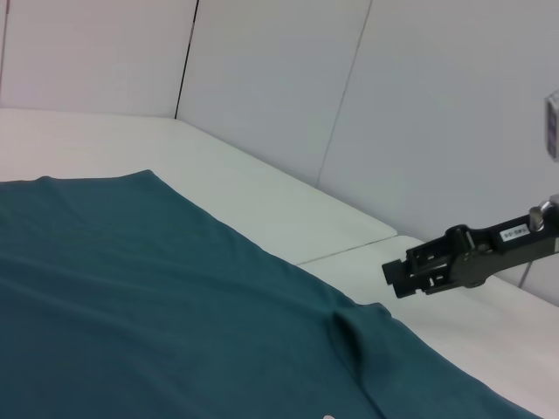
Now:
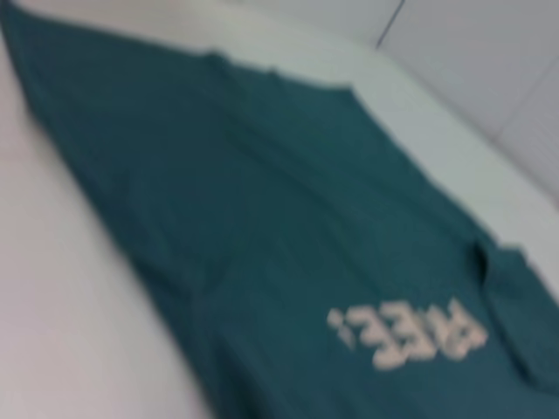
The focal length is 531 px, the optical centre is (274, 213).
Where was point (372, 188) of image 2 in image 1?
[197, 286]
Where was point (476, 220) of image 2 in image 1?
[325, 281]
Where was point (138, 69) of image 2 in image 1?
out of view
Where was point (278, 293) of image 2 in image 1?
out of view
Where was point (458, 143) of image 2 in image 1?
[284, 195]
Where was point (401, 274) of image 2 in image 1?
[256, 401]
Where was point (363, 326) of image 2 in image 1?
out of view
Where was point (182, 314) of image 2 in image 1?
out of view
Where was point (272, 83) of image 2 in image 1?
[43, 190]
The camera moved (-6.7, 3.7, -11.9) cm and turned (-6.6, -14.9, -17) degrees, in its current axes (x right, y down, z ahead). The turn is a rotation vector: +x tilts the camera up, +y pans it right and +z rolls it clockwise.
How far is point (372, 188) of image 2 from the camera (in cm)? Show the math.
Match in image 1: (197, 286)
Lens distortion: small
Without the rotation = (197, 286) rotated by (6.6, 14.9, 17) degrees = (325, 220)
Parallax in x = 325 - 372 = -47 px
Pixels from centre = 325 - 274 = 51 px
Depth = (focal length × move right - pixels from centre × move ahead) / parallax = (531 × (-6.7) - 51 × (-11.9)) / (-47) = (-3557.7 - (-606.9)) / (-47) = -2950.8 / (-47) = 62.8 cm
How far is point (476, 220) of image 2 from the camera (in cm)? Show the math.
Match in image 1: (325, 281)
Lens distortion: small
Without the rotation = (325, 281) rotated by (6.6, 14.9, 17) degrees = (453, 256)
Parallax in y = 256 - 220 = 36 px
Pixels from centre = 256 - 213 = 43 px
Depth = (focal length × move down - pixels from centre × move ahead) / parallax = (531 × 3.7 - 43 × (-11.9)) / 36 = (1964.7 - (-511.7)) / 36 = 2476.4 / 36 = 68.8 cm
